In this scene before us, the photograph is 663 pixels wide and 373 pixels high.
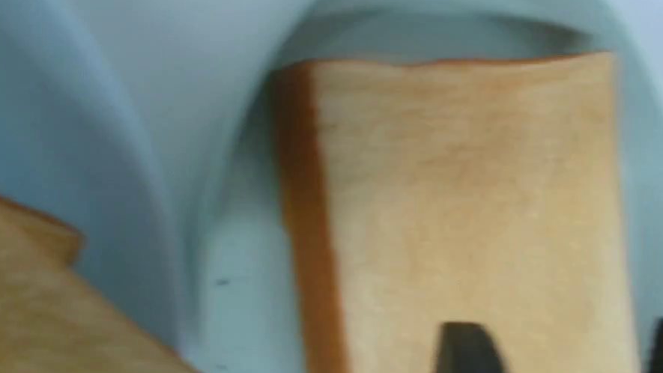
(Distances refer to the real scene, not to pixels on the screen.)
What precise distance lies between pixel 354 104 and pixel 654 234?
147 millimetres

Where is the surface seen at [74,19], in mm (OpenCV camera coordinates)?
(-53, -35, 140)

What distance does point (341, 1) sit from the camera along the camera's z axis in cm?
18.5

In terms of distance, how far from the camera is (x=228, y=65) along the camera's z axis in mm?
165

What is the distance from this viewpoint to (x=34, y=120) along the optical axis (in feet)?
0.432

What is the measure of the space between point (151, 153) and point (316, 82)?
0.041 meters

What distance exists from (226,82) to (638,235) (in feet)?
0.540

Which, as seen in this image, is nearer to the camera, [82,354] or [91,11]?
[82,354]

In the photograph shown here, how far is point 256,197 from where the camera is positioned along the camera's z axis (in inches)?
6.50

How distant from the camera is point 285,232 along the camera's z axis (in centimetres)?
16.9

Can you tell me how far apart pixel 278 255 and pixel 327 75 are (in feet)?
0.151

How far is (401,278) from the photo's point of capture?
0.544ft

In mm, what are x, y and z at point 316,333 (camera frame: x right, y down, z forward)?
(-4, 36, 164)

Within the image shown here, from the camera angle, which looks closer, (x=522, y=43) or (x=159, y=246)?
(x=159, y=246)

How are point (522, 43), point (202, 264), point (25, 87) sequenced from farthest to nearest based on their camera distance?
point (522, 43), point (202, 264), point (25, 87)

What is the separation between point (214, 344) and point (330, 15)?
0.091 metres

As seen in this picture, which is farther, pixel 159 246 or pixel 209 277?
pixel 209 277

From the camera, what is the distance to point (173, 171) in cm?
15.4

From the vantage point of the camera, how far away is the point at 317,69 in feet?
0.512

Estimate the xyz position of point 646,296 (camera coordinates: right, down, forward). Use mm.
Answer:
(110, 39, 241)

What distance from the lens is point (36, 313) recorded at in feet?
0.328

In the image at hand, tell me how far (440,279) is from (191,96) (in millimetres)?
77

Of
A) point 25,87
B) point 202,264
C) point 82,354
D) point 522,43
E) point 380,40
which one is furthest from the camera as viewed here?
point 522,43
